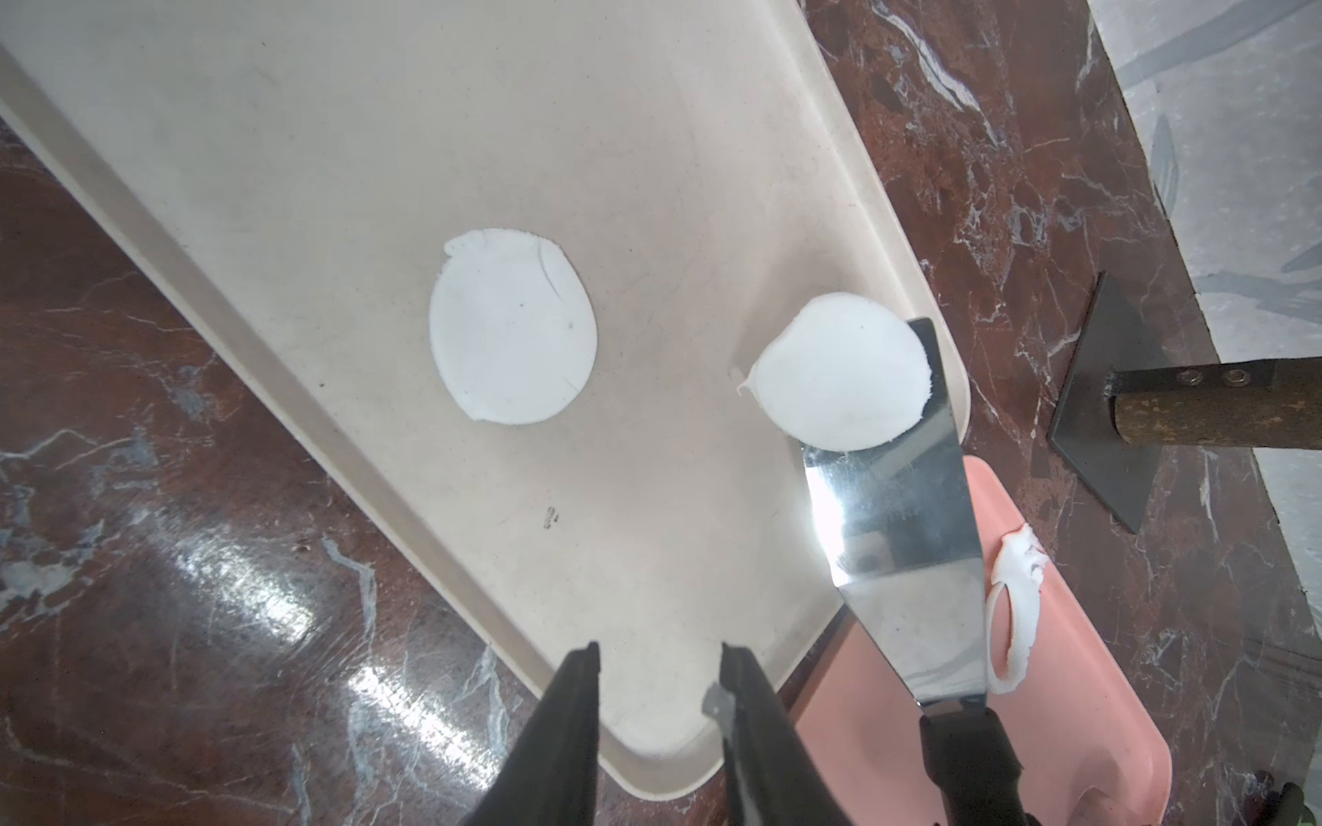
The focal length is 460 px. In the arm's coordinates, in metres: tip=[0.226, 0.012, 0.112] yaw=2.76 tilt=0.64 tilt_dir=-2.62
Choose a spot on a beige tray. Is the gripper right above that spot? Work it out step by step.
Beige tray: pixel (644, 143)
Going straight down, the gripper lands at: (553, 551)
Gap right in the picture ≈ 0.037 m
Gap up in the picture ≈ 0.159 m
Picture right, in the arm's axes = (cos(yaw), sin(yaw)) = (cos(2.76), sin(2.76)) = (-0.928, 0.372)
Picture up, in the arm's axes = (-sin(yaw), cos(yaw)) = (-0.372, -0.928)
Move = gap right × picture right + gap up × picture up = 0.037 × (-0.928, 0.372) + 0.159 × (-0.372, -0.928) = (-0.093, -0.134) m
New position = tip + move = (0.226, 0.012) + (-0.093, -0.134) = (0.133, -0.122) m
Length of the move = √((-0.093)² + (-0.134)²) = 0.163 m
Lined up (within 0.02 m)? 0.163 ≥ 0.02, so no
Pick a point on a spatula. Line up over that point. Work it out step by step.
Spatula: pixel (893, 542)
Going straight down, the gripper lands at: (553, 551)
Gap right in the picture ≈ 0.127 m
Gap up in the picture ≈ 0.001 m
Picture right, in the arm's axes = (cos(yaw), sin(yaw)) = (cos(2.76), sin(2.76)) = (-0.928, 0.372)
Picture up, in the arm's axes = (-sin(yaw), cos(yaw)) = (-0.372, -0.928)
Move = gap right × picture right + gap up × picture up = 0.127 × (-0.928, 0.372) + 0.001 × (-0.372, -0.928) = (-0.118, 0.046) m
New position = tip + move = (0.226, 0.012) + (-0.118, 0.046) = (0.108, 0.058) m
Length of the move = √((-0.118)² + 0.046²) = 0.127 m
Lined up to begin with (within 0.02 m)? 0.127 ≥ 0.02, so no
